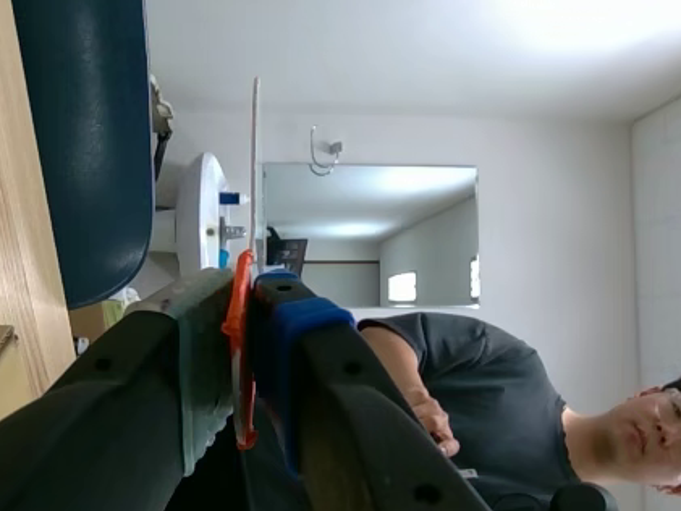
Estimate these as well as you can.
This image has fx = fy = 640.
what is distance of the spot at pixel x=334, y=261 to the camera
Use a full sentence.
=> The spot at pixel x=334, y=261 lies at roughly 323 centimetres from the camera.
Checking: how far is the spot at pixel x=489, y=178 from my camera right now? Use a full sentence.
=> Relative to the camera, the spot at pixel x=489, y=178 sits at a depth of 282 centimetres.
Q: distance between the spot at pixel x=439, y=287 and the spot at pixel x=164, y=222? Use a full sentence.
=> The segment joining the spot at pixel x=439, y=287 and the spot at pixel x=164, y=222 has a length of 135 centimetres.
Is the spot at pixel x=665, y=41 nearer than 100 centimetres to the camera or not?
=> No.
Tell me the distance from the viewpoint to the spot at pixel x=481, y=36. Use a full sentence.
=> The spot at pixel x=481, y=36 has a depth from the camera of 210 centimetres.
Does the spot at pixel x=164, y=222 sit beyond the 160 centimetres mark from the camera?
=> Yes.
